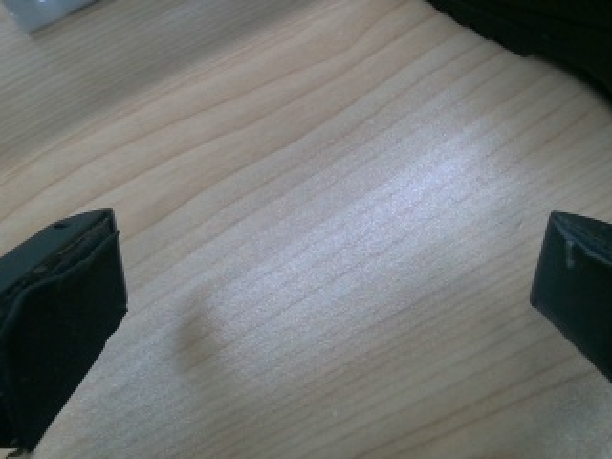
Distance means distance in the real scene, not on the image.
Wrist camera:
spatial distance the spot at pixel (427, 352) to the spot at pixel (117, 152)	0.11 meters
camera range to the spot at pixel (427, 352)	0.10 meters
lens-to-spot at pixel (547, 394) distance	0.10 meters
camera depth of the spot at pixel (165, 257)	0.12 meters
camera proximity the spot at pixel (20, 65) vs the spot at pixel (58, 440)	the spot at pixel (58, 440)
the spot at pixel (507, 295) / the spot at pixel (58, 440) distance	0.12 meters
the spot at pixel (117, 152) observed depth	0.14 meters
